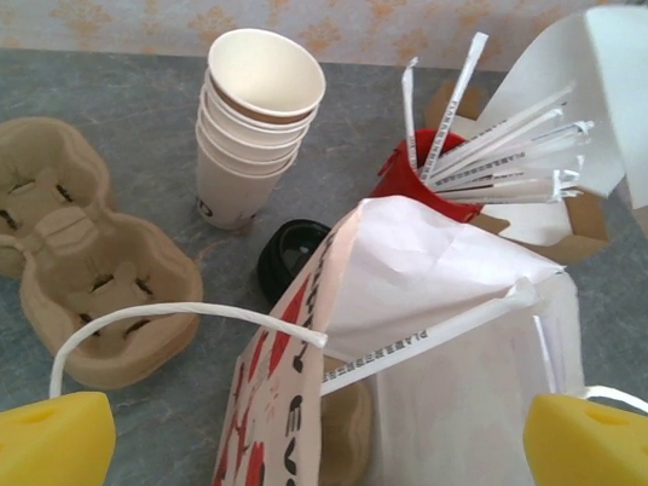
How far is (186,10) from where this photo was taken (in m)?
0.533

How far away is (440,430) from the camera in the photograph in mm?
302

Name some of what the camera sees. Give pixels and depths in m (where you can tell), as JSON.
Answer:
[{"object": "tan pulp cup carrier", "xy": [64, 250], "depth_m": 0.324}, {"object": "bag", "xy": [415, 359]}, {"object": "loose black lid", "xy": [291, 256], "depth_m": 0.436}]

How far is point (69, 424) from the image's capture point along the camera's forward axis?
78 millimetres

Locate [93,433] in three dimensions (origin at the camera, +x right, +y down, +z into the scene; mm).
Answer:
(-42, 35, 86)

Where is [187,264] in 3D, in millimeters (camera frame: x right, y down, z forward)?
(-98, 15, 341)

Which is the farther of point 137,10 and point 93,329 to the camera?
point 137,10

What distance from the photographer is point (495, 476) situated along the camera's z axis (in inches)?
9.65

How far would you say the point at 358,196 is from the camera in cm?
56.0

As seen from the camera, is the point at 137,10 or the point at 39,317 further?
the point at 137,10

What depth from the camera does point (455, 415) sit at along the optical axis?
0.947 feet

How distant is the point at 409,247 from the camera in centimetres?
23.1

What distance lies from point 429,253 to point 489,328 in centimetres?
6.5

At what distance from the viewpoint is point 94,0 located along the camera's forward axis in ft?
1.612

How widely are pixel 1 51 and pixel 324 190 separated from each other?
37.6cm

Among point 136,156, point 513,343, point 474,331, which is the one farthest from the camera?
point 136,156

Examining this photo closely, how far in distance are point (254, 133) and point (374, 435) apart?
25.6 centimetres

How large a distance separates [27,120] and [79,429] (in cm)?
36.0
